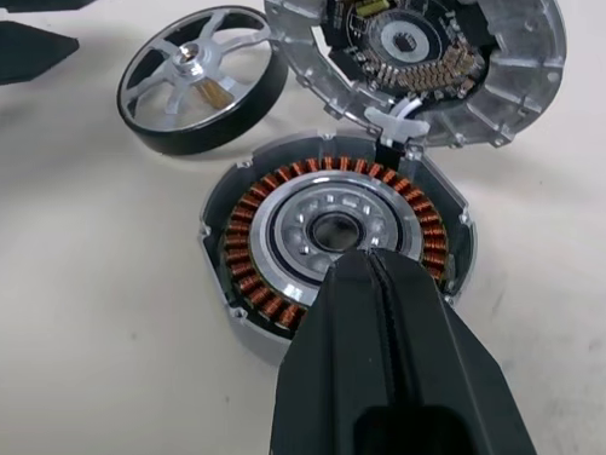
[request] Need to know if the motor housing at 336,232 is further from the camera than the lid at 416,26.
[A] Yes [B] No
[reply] [A] Yes
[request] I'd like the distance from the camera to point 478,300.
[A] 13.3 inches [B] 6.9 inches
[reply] [B] 6.9 inches
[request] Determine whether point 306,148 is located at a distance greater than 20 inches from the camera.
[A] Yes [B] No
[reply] [B] No
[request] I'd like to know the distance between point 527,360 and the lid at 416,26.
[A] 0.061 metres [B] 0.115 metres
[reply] [B] 0.115 metres
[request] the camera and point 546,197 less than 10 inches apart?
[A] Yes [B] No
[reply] [A] Yes
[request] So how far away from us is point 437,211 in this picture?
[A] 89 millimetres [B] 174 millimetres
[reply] [B] 174 millimetres
